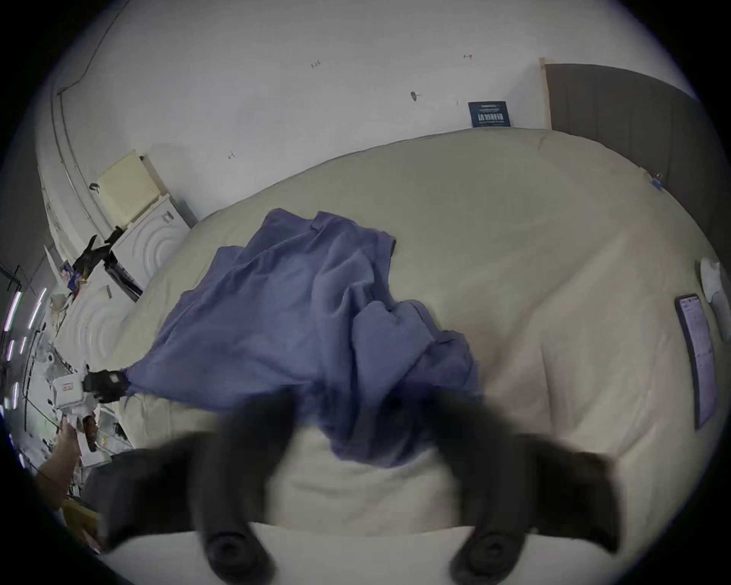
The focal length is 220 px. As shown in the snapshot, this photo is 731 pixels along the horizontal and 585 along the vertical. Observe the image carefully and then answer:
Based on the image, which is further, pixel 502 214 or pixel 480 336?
pixel 502 214

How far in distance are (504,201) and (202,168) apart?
1.541 meters

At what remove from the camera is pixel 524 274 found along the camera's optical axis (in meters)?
0.171

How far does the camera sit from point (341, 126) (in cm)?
76.9

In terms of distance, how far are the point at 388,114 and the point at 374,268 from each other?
2.839 ft

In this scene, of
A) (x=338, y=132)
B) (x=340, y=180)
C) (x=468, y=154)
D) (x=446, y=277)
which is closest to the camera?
(x=446, y=277)

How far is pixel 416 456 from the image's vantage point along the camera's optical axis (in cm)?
12.5

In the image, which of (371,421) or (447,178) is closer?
(371,421)

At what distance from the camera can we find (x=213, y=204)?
115.3cm

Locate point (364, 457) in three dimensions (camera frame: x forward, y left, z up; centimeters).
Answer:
(12.7, 0.1, -11.8)

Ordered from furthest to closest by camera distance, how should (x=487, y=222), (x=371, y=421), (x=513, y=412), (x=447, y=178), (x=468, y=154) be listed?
(x=468, y=154)
(x=447, y=178)
(x=487, y=222)
(x=371, y=421)
(x=513, y=412)

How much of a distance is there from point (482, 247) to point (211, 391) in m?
0.348

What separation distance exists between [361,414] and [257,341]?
15.1 cm

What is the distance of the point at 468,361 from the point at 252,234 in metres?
0.525

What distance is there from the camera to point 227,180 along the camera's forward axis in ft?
3.330

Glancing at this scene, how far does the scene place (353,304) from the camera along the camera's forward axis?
213 mm

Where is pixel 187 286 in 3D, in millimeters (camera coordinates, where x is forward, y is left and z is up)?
(440, 463, 17)

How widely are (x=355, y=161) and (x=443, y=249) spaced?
2.000 feet

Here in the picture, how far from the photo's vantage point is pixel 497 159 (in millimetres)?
355

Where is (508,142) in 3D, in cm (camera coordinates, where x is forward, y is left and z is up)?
(42.5, -40.4, 42.6)

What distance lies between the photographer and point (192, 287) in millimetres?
414

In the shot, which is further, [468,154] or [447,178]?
[468,154]

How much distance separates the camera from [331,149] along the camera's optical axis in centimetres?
85.7
